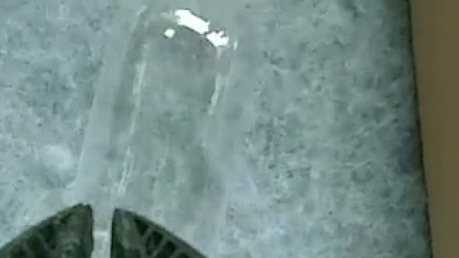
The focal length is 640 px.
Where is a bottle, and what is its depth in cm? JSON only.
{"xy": [155, 152], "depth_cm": 19.6}
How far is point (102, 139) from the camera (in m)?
0.195
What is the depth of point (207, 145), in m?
0.198
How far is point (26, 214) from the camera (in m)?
0.193
